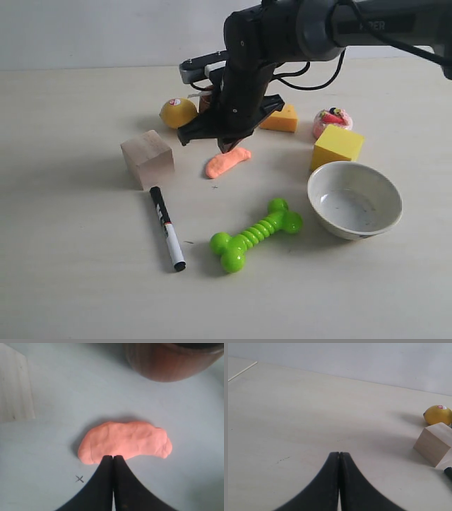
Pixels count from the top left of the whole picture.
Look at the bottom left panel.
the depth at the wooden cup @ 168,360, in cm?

10 centimetres

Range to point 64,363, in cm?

17 centimetres

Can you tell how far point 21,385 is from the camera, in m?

0.15 metres

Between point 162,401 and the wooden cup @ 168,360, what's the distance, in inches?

3 inches

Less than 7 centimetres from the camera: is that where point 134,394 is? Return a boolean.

False

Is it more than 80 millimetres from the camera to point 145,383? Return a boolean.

True

